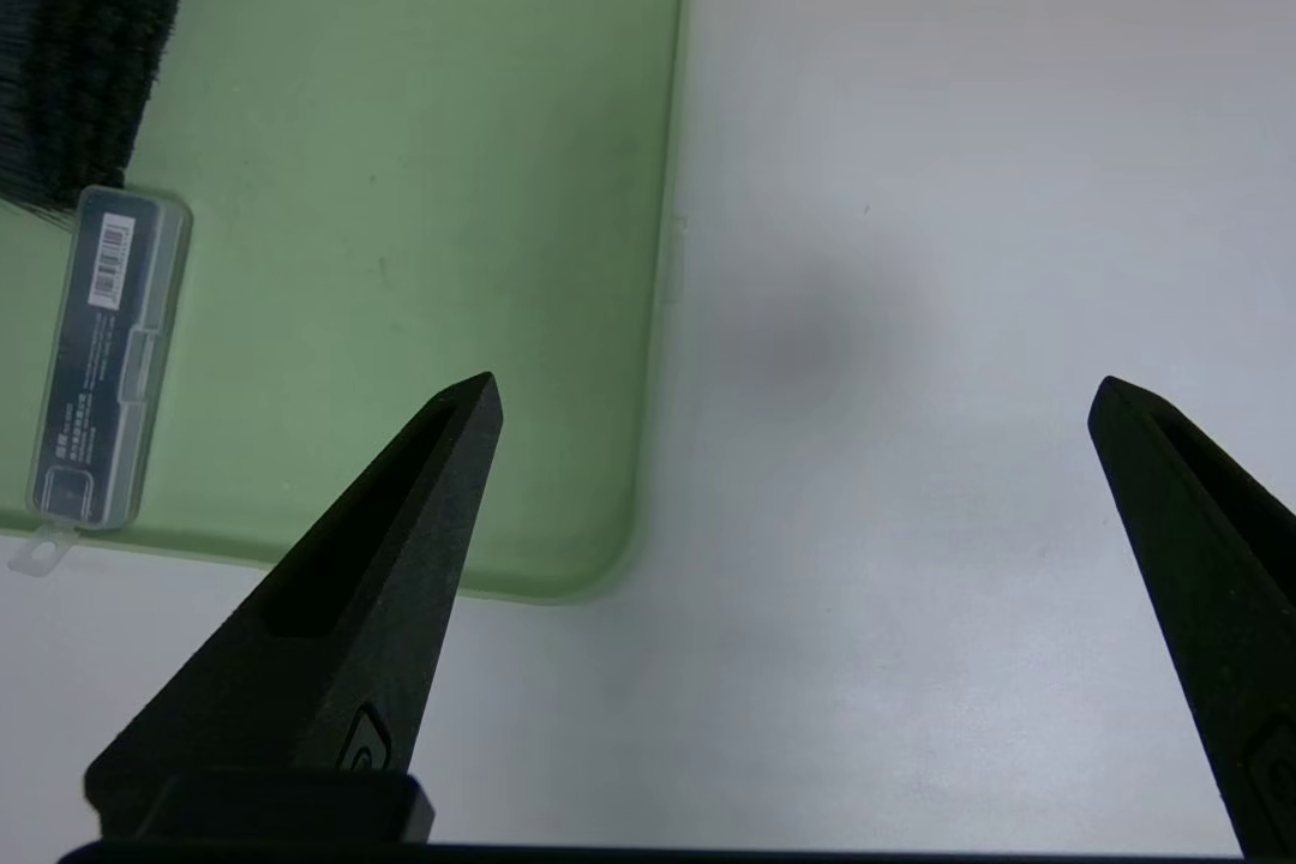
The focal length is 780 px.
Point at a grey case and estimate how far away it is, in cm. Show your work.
Position in the image: (102, 359)
Edge pixels: (80, 529), (139, 191)
Apparent size = sqrt((139 - 80)^2 + (529 - 191)^2) = 343 px
True size ≈ 12.7 cm
Depth = focal length * true size / apparent size = 780 * 12.7 / 343 = 28.9 cm
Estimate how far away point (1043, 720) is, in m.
0.259
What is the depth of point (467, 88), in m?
0.285
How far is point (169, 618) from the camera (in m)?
0.300
